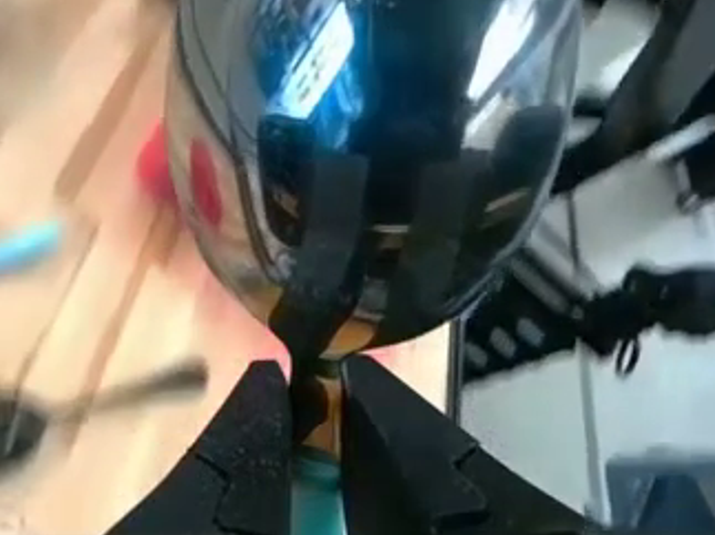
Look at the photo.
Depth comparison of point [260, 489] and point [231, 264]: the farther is point [231, 264].
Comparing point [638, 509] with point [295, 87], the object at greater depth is point [638, 509].
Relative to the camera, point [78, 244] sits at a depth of 0.46 metres.
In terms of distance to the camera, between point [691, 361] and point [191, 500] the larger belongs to point [691, 361].
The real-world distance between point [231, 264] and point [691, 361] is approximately 4.11 metres.
